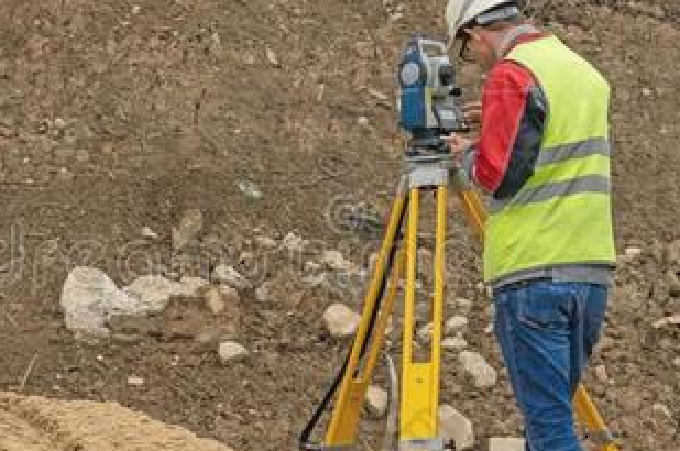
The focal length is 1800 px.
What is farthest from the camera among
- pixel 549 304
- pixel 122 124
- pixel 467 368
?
pixel 122 124

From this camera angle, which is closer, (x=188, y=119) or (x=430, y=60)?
(x=430, y=60)

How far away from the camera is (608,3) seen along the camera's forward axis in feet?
51.3

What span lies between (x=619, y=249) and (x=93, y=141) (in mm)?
3519

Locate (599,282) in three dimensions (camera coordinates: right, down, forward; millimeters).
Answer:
(834, 184, 5832)

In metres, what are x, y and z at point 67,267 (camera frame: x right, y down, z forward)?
(-1.67, 0.26, 10.92)

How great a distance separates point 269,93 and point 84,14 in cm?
165

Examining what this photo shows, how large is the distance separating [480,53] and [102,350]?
4.86 m

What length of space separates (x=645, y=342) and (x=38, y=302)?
11.9ft

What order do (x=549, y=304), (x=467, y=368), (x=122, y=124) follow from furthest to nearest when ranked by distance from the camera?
(x=122, y=124) > (x=467, y=368) > (x=549, y=304)

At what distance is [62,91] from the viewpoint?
1242cm

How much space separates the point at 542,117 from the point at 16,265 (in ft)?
19.7

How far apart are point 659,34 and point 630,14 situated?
33.4 inches

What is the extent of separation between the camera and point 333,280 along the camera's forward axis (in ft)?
35.3

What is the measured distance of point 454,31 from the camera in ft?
19.5

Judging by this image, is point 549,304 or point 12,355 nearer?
point 549,304

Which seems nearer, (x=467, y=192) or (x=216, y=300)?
(x=467, y=192)

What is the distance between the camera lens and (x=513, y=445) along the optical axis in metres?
9.62

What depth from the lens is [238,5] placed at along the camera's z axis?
1323 cm

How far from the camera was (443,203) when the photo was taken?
570 centimetres

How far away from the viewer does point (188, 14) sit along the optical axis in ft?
42.8

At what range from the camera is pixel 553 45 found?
5818 millimetres

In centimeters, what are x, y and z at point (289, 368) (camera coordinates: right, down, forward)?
(-28, 80, 1008)
